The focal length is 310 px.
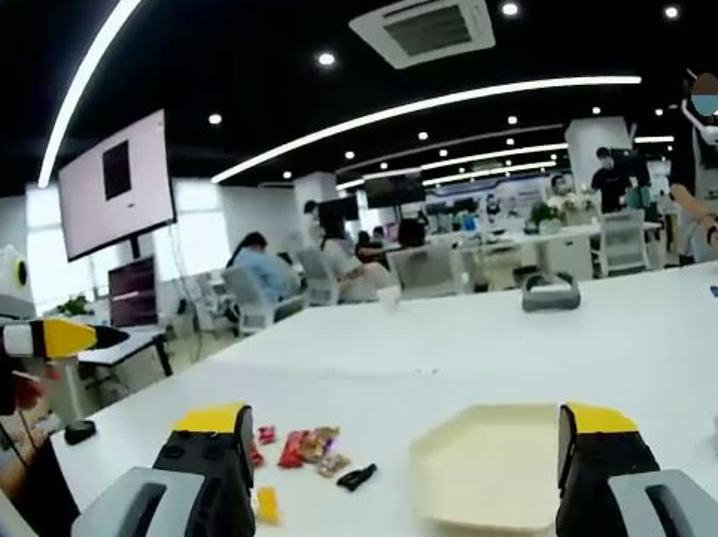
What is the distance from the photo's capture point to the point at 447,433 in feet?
1.139

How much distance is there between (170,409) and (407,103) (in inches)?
160.41

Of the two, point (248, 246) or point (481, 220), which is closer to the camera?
point (248, 246)

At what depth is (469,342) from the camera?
664 millimetres

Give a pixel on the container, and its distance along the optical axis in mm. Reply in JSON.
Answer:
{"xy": [490, 467], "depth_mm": 280}

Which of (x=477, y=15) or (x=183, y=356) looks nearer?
(x=477, y=15)

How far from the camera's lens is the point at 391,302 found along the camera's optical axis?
3.462ft

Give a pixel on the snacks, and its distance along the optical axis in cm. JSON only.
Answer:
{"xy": [304, 448], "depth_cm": 37.5}

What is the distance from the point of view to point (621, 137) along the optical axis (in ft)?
12.253

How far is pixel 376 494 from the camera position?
28.7 cm

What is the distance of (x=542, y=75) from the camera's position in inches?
112.58

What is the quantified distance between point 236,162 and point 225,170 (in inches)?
12.62

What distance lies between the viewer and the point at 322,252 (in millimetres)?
2612

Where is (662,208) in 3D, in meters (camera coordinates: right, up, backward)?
(4.071, 0.820, -2.756)

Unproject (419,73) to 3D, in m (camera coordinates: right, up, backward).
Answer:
(0.621, 2.252, -3.095)

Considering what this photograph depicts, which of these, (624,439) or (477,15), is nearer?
(624,439)

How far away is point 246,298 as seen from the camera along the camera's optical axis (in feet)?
7.464

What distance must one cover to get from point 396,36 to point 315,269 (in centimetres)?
207.0

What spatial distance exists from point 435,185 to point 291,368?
199.04 inches
